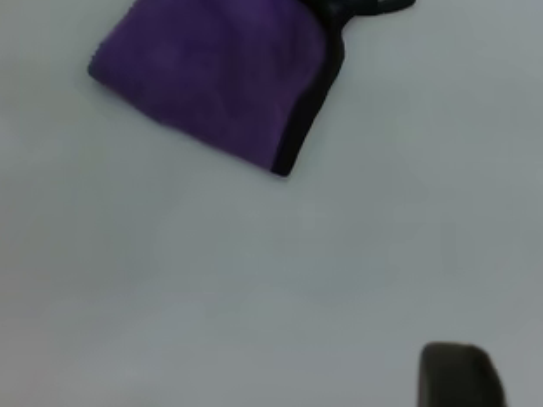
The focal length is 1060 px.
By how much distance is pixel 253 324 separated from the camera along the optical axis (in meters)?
0.490

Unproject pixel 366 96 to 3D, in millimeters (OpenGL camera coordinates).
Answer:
(49, 56, -549)

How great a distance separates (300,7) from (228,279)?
6.18 inches

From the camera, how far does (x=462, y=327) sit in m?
0.493

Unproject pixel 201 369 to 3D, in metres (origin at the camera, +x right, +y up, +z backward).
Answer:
(-0.032, -0.074, -0.480)

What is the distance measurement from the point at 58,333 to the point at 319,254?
0.126 m

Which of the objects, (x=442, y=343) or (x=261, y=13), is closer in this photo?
(x=442, y=343)

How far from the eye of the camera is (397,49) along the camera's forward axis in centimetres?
56.3

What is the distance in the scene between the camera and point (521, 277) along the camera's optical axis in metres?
0.506

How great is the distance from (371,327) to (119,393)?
0.117 metres

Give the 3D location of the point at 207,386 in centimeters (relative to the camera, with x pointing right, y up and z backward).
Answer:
(-2.8, -8.1, -47.7)

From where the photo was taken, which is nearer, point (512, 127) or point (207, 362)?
point (207, 362)

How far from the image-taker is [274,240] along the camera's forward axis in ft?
1.671

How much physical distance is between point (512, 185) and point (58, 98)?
23.4 centimetres

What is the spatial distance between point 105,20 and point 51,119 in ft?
0.219

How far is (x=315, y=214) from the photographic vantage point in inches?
20.35

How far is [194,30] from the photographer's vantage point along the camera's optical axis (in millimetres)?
549

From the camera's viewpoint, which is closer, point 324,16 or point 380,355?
point 380,355

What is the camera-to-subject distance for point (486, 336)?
492mm

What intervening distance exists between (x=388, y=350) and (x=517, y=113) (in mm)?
148

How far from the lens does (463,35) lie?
56.8cm
